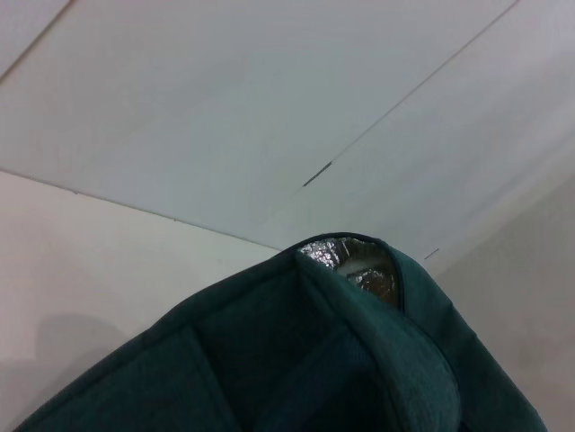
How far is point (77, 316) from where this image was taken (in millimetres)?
350

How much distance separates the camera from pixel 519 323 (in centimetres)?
164.4

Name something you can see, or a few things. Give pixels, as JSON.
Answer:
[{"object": "bag", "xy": [314, 361]}]

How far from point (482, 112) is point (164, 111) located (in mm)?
535

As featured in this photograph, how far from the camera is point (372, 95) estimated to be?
1.914 feet

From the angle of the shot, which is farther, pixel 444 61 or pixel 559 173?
pixel 559 173

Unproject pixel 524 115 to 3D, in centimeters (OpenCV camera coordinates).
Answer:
(39.9, -17.0, 91.0)

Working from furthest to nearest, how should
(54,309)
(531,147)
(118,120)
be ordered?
(531,147) > (118,120) > (54,309)

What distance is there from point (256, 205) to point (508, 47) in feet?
1.186

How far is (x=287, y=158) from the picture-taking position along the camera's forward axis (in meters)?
0.588

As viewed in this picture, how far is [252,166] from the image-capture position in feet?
1.837

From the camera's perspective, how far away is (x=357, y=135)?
0.636 metres

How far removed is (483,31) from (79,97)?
447 millimetres

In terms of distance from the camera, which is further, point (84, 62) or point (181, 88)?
point (181, 88)

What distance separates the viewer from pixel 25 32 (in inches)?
12.27

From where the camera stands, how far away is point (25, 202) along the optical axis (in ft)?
1.262

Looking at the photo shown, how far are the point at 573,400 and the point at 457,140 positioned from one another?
1120 millimetres

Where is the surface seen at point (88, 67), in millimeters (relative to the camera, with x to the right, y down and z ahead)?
(-124, -97, 354)
